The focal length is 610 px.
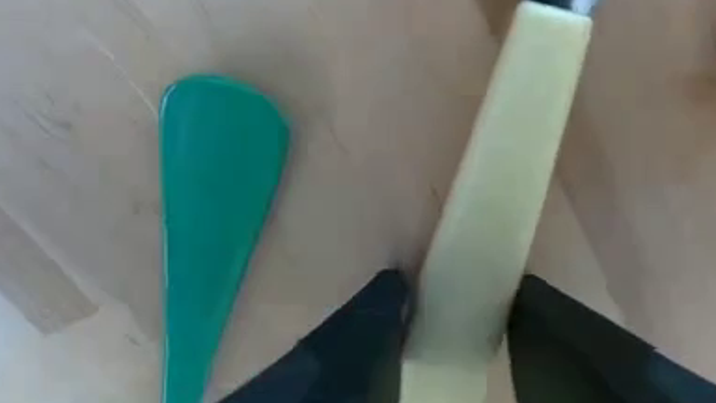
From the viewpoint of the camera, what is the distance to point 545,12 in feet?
0.292

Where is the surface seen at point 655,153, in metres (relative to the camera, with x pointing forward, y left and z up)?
(0.106, -0.054, 0.009)

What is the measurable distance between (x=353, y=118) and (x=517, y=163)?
1.18 inches

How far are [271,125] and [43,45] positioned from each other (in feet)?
0.132

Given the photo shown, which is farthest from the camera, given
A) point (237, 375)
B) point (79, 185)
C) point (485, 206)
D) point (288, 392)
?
point (237, 375)

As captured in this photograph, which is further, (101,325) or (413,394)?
(101,325)

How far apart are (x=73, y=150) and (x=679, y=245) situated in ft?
0.384

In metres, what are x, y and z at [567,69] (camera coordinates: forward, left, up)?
(0.091, -0.033, 0.020)

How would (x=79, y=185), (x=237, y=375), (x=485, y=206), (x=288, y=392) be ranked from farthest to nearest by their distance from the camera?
(x=237, y=375) > (x=79, y=185) > (x=485, y=206) > (x=288, y=392)

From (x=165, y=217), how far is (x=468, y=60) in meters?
0.062

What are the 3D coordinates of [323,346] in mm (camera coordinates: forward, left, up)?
(74, 4, -18)

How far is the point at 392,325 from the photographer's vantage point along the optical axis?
3.21 inches

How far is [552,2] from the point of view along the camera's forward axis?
0.290 ft

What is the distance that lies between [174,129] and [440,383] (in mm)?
64

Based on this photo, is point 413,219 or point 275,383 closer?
point 275,383

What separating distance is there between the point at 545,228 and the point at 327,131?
46 mm

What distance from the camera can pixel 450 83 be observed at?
0.102 m

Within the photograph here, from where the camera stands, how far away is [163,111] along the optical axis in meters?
0.105

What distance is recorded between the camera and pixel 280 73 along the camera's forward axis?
10.4 centimetres

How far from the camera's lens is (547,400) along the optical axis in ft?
0.270

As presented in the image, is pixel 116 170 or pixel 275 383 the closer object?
pixel 275 383

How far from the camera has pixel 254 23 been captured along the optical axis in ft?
0.328

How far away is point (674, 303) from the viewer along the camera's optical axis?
0.400 ft
